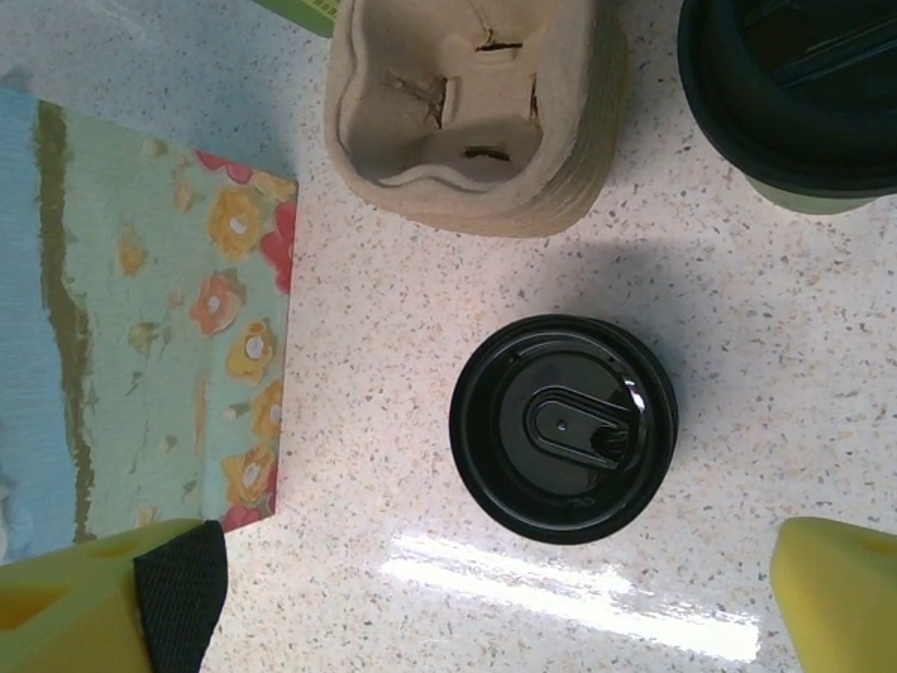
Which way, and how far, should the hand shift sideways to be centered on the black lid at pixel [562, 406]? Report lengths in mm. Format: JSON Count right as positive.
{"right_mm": 31}

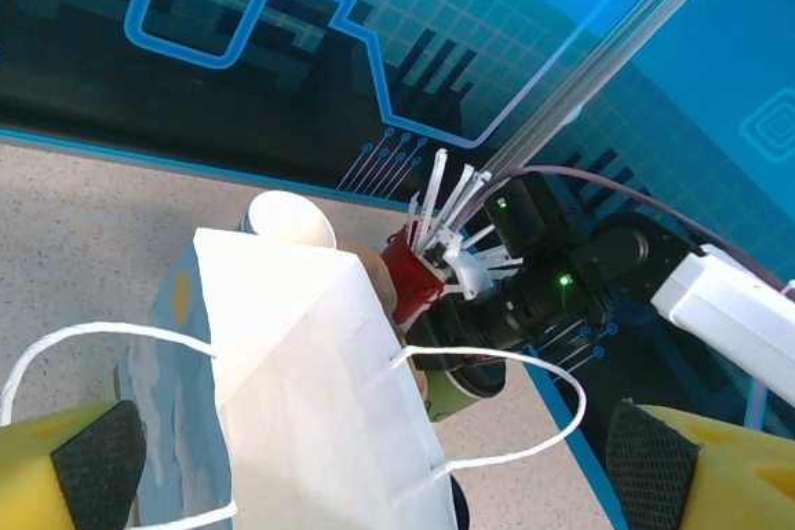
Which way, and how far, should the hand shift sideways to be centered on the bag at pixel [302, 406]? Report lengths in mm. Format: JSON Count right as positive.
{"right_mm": -51}

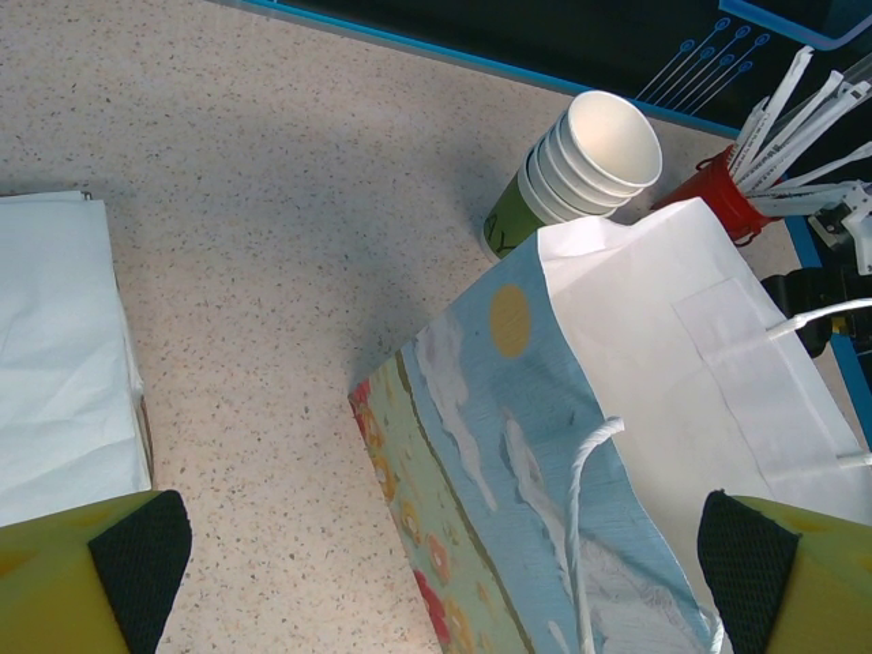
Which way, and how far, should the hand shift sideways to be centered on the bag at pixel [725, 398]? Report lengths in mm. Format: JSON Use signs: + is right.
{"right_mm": 150}

